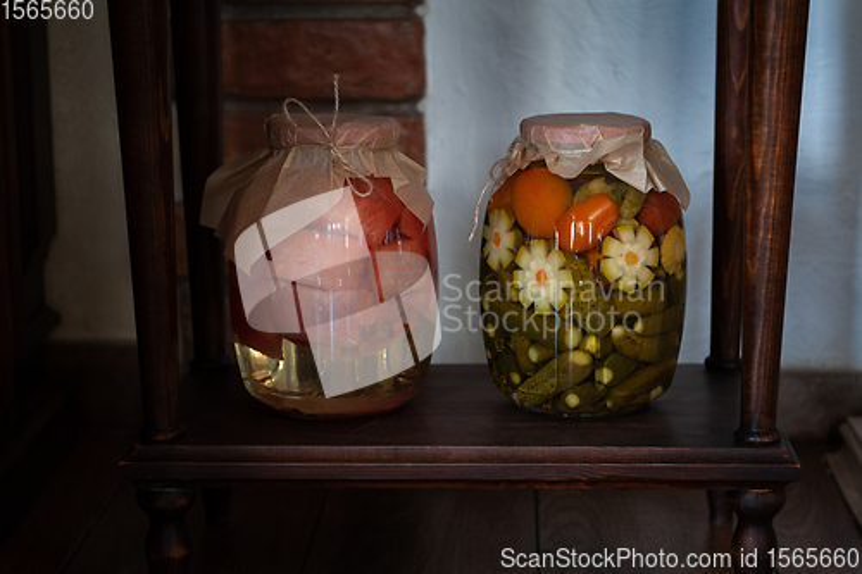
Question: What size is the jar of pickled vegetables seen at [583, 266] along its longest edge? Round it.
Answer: About 24 centimeters.

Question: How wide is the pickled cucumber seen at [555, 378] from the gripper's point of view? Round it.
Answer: About 2 centimeters.

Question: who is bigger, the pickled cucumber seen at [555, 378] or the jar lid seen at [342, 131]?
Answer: The jar lid.

